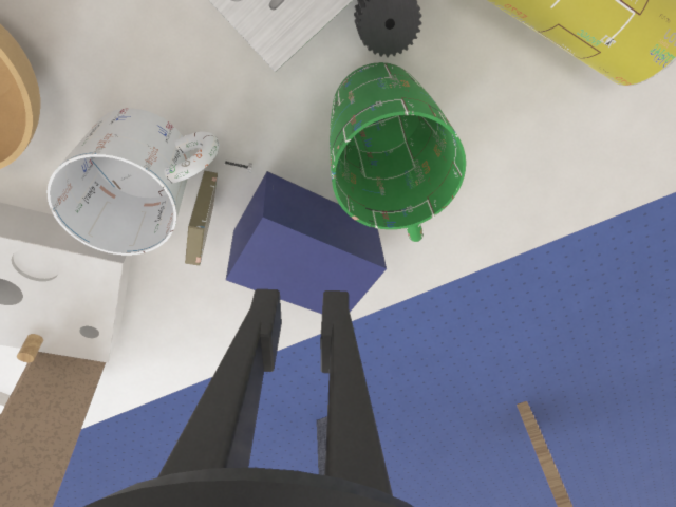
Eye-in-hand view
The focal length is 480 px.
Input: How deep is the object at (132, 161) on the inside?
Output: about 2.5 inches
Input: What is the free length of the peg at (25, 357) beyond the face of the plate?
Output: about 0.8 inches
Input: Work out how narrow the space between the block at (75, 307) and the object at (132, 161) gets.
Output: about 1.5 inches
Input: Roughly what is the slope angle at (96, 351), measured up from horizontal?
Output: about 0°
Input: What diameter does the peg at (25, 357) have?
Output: about 0.5 inches
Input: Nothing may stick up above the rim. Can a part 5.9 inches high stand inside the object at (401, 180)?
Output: no
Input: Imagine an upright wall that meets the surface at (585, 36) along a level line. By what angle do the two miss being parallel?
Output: about 54°
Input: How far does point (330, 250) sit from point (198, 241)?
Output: about 3.5 inches
